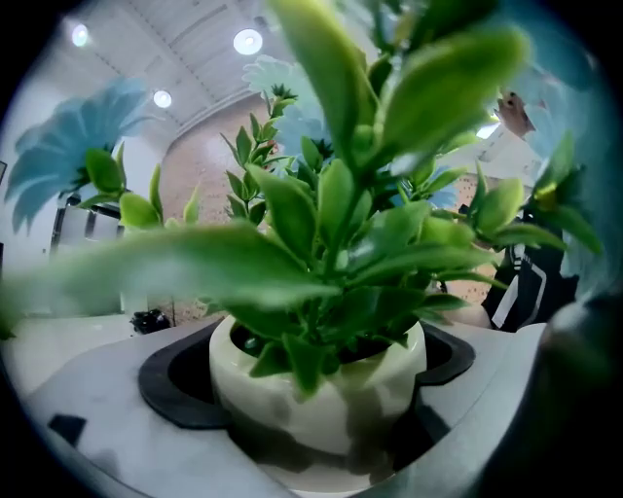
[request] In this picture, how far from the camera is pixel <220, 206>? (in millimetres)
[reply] Around 1987 millimetres.
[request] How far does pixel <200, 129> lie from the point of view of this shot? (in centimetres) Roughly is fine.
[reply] That's 268 centimetres.
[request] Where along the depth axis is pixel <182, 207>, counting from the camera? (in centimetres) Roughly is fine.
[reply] Roughly 221 centimetres.
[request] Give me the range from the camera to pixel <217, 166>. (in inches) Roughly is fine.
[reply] That's 86 inches.
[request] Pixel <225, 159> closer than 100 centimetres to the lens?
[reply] no
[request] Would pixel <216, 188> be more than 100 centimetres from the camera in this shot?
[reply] yes
